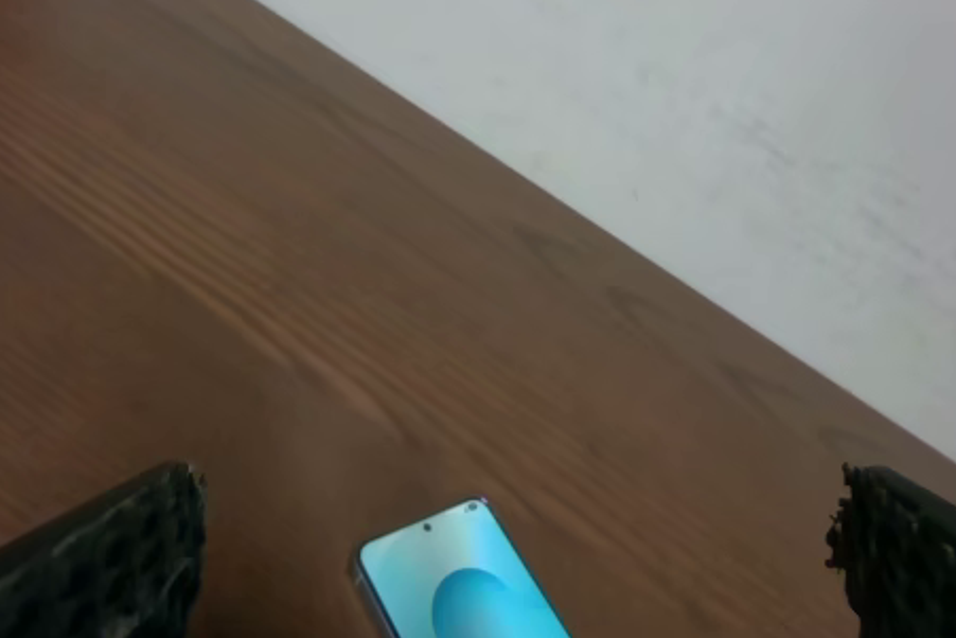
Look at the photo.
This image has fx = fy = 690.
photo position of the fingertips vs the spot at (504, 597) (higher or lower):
higher
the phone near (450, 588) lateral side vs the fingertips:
left
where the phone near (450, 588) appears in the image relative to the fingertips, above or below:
below
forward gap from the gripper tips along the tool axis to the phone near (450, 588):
11 cm
